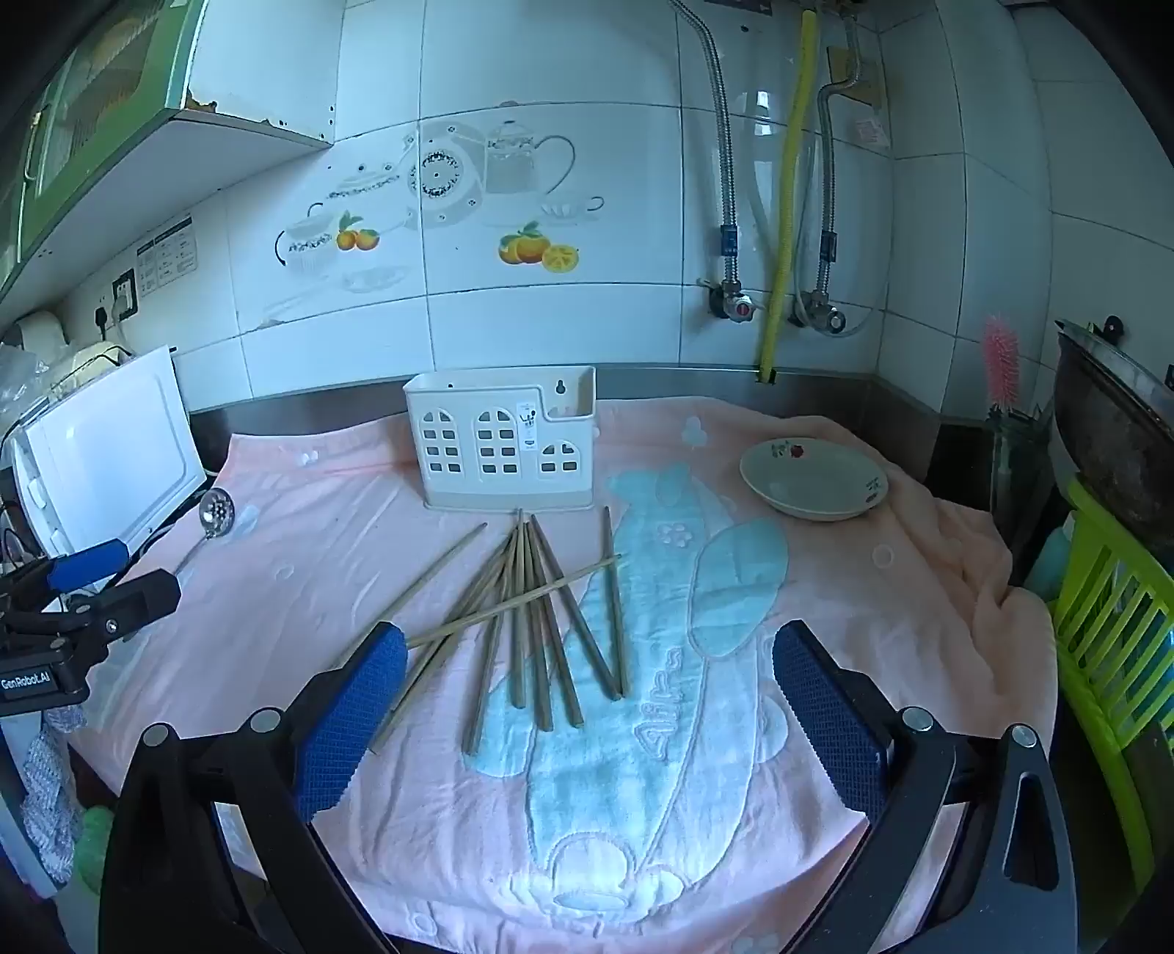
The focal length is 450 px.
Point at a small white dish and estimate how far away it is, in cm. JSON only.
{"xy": [808, 478], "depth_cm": 51.0}
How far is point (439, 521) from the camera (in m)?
0.471
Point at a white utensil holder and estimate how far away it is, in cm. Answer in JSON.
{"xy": [503, 439], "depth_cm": 44.0}
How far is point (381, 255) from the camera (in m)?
0.481
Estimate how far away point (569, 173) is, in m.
0.444
